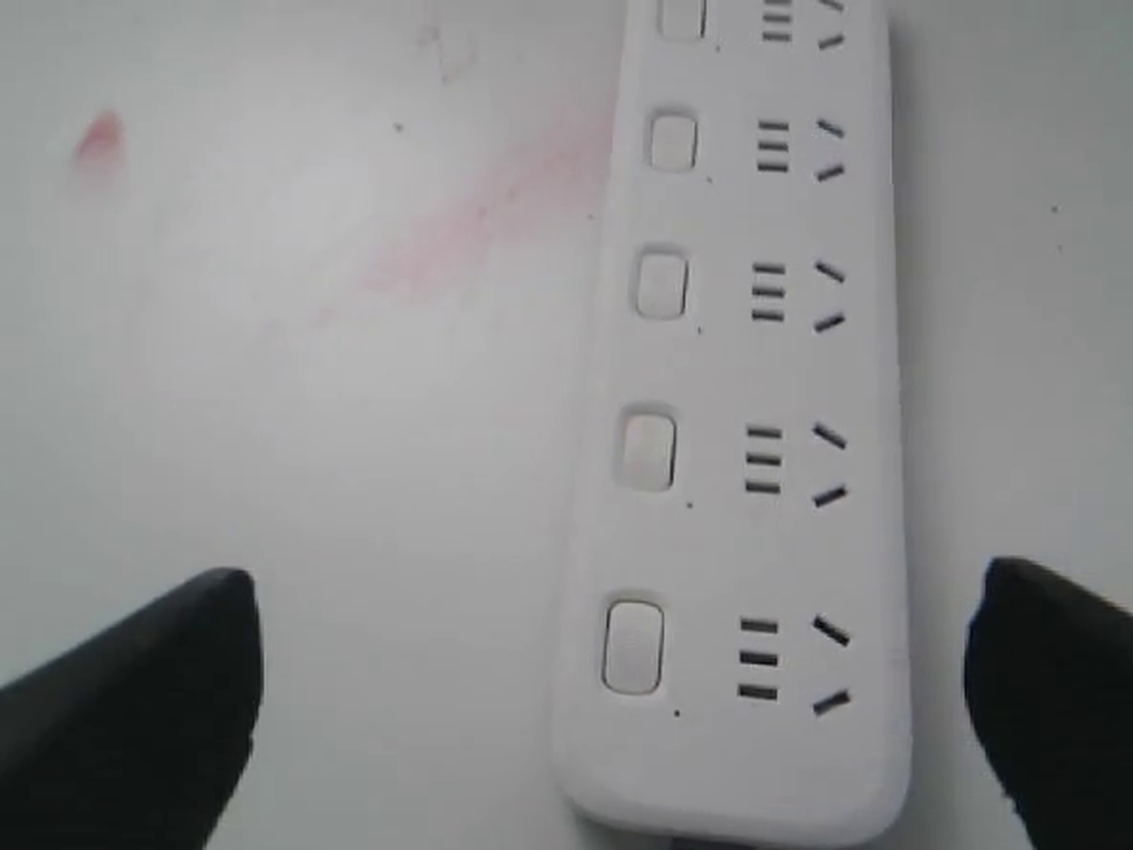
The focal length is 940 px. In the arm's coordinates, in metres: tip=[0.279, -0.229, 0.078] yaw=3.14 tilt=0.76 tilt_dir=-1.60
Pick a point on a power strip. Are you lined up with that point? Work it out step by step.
Power strip: at (733, 699)
Where the gripper would land, going straight down: (608, 719)
Offset right in the picture ≈ 0.024 m
Offset up in the picture ≈ 0.004 m
Picture right, in the arm's axes = (cos(yaw), sin(yaw)) = (cos(3.14), sin(3.14)) = (-1.000, 0.002)
Picture up, in the arm's axes = (-sin(yaw), cos(yaw)) = (-0.002, -1.000)
Move = offset right × picture right + offset up × picture up = 0.024 × (-1.000, 0.002) + 0.004 × (-0.002, -1.000) = (-0.024, -0.004) m
New position = tip + move = (0.279, -0.229) + (-0.024, -0.004) = (0.255, -0.233) m
Length of the move = √((-0.024)² + (-0.004)²) = 0.024 m
Lined up (within 0.02 m)? 0.024 ≥ 0.02, so no
